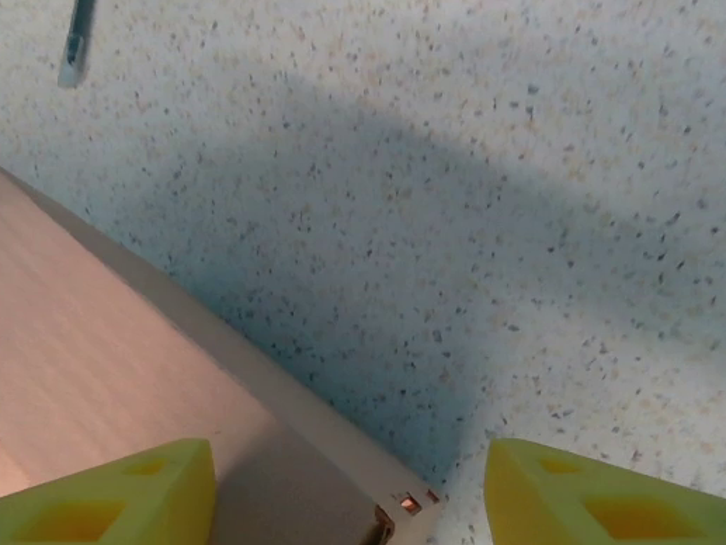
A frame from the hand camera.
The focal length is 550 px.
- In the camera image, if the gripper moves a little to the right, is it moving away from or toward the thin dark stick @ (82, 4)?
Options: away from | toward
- away from
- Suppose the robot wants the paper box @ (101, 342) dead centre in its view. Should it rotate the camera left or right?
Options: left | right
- left
